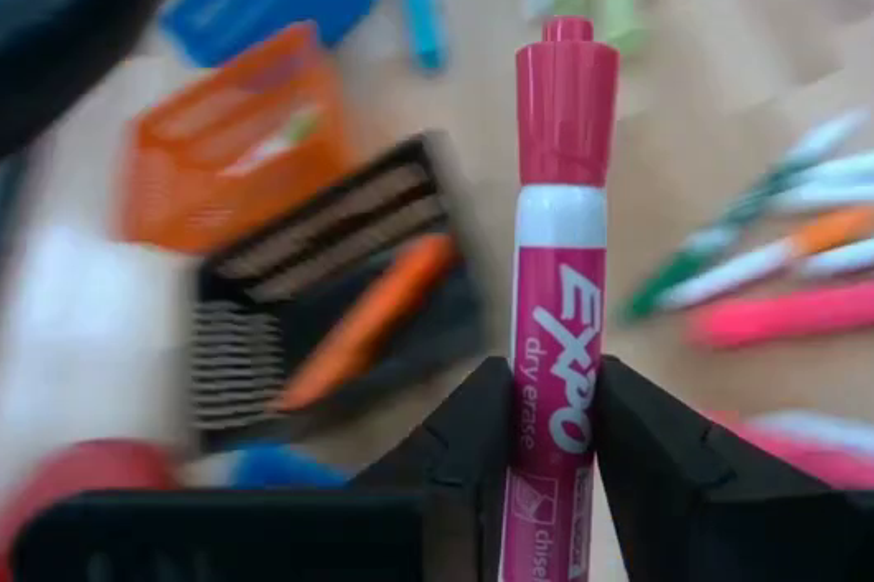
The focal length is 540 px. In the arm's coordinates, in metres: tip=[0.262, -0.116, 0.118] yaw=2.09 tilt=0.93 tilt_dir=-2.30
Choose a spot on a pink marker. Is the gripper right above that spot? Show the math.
Pink marker: pixel (558, 271)
Where the gripper would land: (554, 383)
Gap right in the picture ≈ 0.010 m
Gap up in the picture ≈ 0.011 m
Picture right, in the arm's axes = (cos(yaw), sin(yaw)) = (cos(2.09), sin(2.09)) = (-0.496, 0.868)
Picture up, in the arm's axes = (-sin(yaw), cos(yaw)) = (-0.868, -0.496)
Move = gap right × picture right + gap up × picture up = 0.010 × (-0.496, 0.868) + 0.011 × (-0.868, -0.496) = (-0.015, 0.003) m
Goal = tip + move = (0.262, -0.116) + (-0.015, 0.003) = (0.247, -0.113) m
Length of the move = √((-0.015)² + 0.003²) = 0.015 m
Lined up (within 0.02 m)? 0.015 < 0.02, so yes
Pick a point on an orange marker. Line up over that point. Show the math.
Orange marker: pixel (366, 319)
Where the gripper would land: (554, 383)
Gap right in the picture ≈ -0.129 m
Gap up in the picture ≈ 0.084 m
Picture right, in the arm's axes = (cos(yaw), sin(yaw)) = (cos(2.09), sin(2.09)) = (-0.496, 0.868)
Picture up, in the arm's axes = (-sin(yaw), cos(yaw)) = (-0.868, -0.496)
Move = gap right × picture right + gap up × picture up = -0.129 × (-0.496, 0.868) + 0.084 × (-0.868, -0.496) = (-0.009, -0.154) m
Goal = tip + move = (0.262, -0.116) + (-0.009, -0.154) = (0.253, -0.270) m
Length of the move = √((-0.009)² + (-0.154)²) = 0.154 m
Lined up already (within 0.02 m)? 0.154 ≥ 0.02, so no
